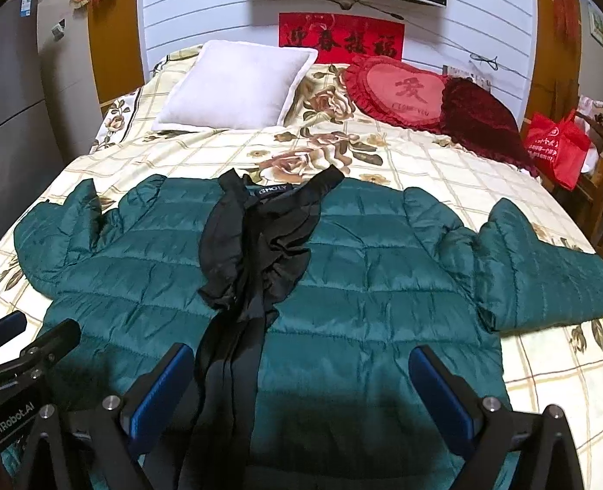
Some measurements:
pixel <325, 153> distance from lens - 47.6 centimeters
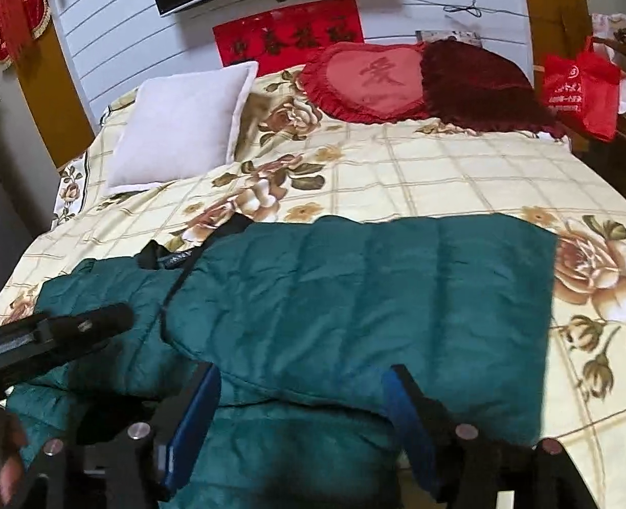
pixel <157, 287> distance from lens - 27.5 centimeters
